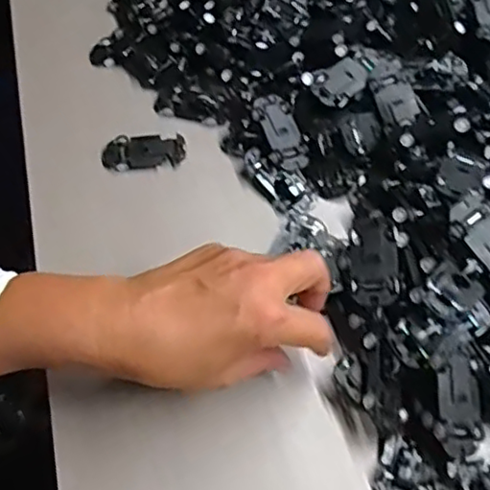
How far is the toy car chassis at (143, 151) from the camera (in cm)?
51.7
